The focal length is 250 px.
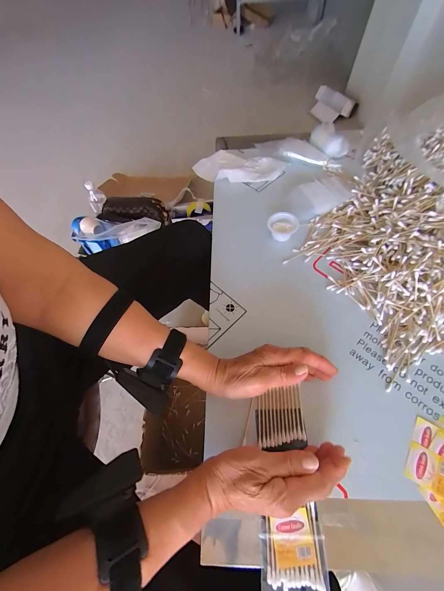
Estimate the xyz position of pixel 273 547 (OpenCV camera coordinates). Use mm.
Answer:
(52, 257, 253)

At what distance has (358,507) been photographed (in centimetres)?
26.8

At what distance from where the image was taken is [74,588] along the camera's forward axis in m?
0.17

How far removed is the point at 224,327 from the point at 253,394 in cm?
13.1

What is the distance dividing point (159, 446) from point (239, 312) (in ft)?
1.66

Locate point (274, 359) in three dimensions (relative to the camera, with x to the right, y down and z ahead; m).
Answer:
(0.059, 0.072, 0.279)

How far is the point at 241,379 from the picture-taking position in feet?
0.89

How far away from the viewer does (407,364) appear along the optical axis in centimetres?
33.4

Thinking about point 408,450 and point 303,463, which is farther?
point 408,450

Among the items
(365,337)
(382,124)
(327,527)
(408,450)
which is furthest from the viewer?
(382,124)

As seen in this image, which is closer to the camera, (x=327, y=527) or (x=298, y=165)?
(x=327, y=527)

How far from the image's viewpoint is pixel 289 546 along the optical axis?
252mm

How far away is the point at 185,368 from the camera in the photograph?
0.28 metres

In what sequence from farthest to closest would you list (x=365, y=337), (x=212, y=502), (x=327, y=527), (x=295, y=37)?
1. (x=295, y=37)
2. (x=365, y=337)
3. (x=327, y=527)
4. (x=212, y=502)

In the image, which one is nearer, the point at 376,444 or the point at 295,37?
the point at 376,444

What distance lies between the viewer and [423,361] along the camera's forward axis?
334mm

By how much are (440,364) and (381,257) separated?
16.6 cm

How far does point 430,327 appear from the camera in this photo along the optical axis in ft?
1.13

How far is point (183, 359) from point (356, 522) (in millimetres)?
251

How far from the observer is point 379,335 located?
357mm

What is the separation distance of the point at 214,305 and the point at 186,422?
0.46 m

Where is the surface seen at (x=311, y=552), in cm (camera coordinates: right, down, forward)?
(9.0, 25.9, 24.9)
